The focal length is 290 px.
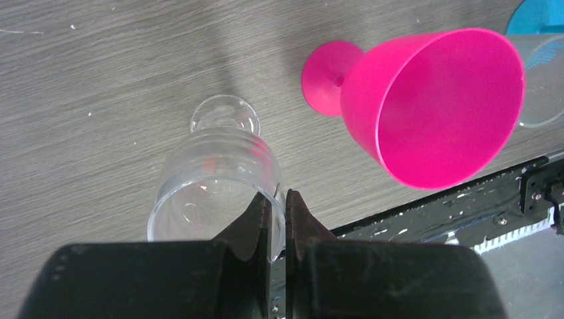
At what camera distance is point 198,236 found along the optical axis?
16.1cm

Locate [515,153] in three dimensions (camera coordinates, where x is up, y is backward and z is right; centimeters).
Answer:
(0.8, -37.7, 31.0)

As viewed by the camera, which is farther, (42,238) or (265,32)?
(42,238)

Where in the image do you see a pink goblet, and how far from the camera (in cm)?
(433,107), 20.0 cm

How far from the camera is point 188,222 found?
15.8 cm

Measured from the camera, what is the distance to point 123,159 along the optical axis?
283 mm

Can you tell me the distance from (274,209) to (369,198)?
0.256 m

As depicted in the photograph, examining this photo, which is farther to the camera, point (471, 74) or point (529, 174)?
point (529, 174)

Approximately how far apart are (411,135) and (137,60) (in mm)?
236

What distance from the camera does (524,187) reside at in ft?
1.289

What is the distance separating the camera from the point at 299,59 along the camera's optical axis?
279 mm

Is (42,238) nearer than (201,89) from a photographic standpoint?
No

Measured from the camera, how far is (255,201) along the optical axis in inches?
4.80

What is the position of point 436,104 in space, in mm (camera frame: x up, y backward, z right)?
(39, -197, 107)

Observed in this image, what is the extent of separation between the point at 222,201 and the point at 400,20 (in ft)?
0.828

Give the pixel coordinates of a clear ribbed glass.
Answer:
(213,193)

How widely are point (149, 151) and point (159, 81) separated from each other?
7.0 cm

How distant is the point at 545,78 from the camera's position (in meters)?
0.226

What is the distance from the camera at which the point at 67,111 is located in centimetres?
25.7
